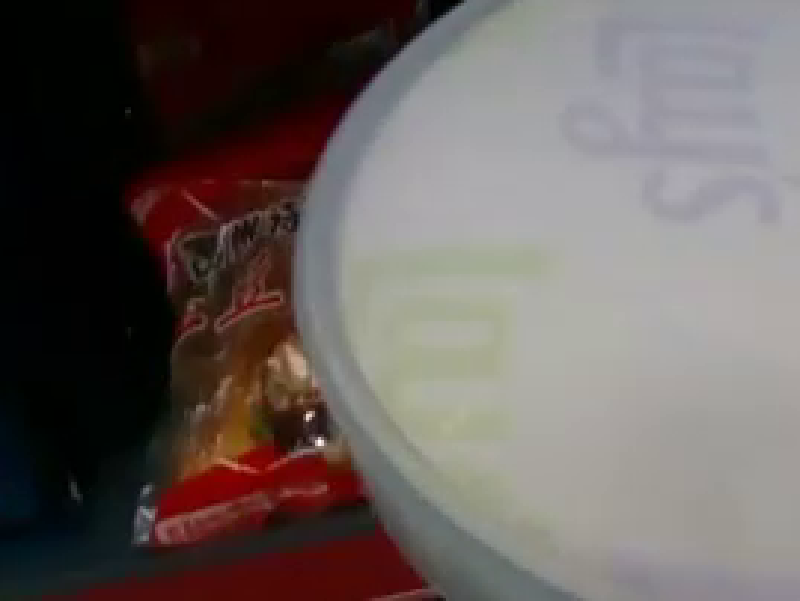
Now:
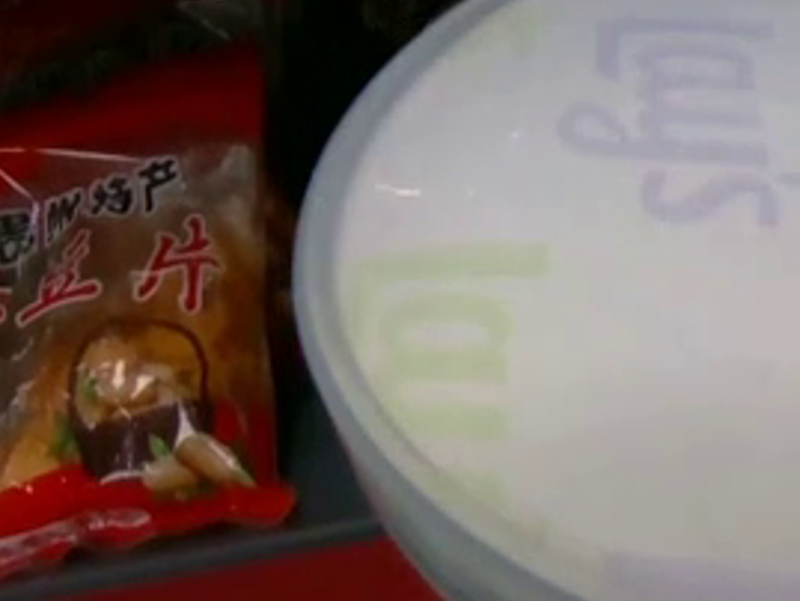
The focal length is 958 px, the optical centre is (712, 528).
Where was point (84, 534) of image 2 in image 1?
[277, 501]
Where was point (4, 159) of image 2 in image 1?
[196, 189]
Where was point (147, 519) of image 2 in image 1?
[325, 488]
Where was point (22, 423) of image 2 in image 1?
[225, 411]
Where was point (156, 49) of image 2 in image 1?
[310, 86]
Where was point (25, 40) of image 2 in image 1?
[203, 84]
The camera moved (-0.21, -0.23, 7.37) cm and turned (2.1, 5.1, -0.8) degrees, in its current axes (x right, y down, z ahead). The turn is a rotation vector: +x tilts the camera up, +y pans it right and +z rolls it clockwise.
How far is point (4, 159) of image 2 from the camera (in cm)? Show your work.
Same point in image 1: (196, 189)
Lens distortion: too large to triangulate
Estimated depth ≈ 47.4 cm
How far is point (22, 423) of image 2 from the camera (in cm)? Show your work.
Same point in image 1: (225, 411)
Lens distortion: too large to triangulate
Estimated depth ≈ 42.6 cm
